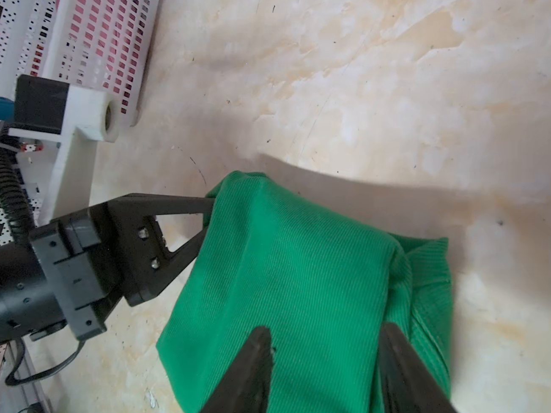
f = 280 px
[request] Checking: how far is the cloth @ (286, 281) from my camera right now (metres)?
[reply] 0.169 m
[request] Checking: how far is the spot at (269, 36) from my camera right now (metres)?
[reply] 0.269 m
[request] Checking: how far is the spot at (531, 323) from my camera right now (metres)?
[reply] 0.120 m
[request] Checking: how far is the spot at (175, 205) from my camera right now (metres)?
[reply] 0.217 m
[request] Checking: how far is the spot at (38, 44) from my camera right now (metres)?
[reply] 0.545 m
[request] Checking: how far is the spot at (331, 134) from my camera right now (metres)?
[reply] 0.209 m
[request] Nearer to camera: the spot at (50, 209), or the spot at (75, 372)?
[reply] The spot at (50, 209)
